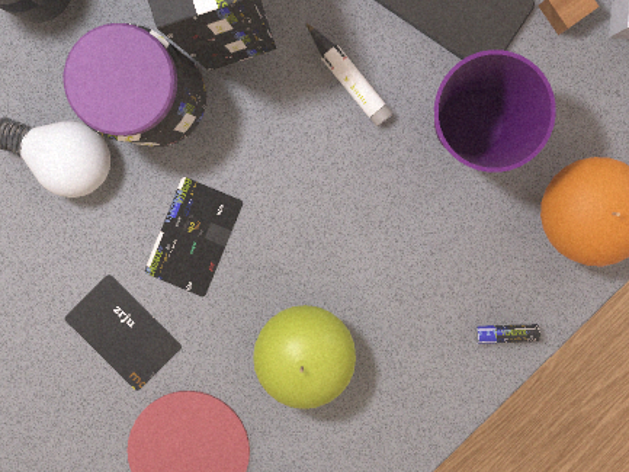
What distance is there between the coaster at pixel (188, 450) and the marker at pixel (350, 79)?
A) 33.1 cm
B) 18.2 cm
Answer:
A)
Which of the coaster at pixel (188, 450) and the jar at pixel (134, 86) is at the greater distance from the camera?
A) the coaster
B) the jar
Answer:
A)
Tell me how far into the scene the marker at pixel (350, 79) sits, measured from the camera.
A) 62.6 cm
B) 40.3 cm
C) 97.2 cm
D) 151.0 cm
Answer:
A)
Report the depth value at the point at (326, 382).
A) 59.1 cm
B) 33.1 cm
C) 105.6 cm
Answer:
A)
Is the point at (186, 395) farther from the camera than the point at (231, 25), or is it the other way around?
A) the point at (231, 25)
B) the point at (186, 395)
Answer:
B)
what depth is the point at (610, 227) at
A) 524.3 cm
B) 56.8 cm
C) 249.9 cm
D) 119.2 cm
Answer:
B)
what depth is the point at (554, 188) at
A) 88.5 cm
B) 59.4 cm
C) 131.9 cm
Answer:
B)
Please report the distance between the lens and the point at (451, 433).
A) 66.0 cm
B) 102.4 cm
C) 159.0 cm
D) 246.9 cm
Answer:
A)
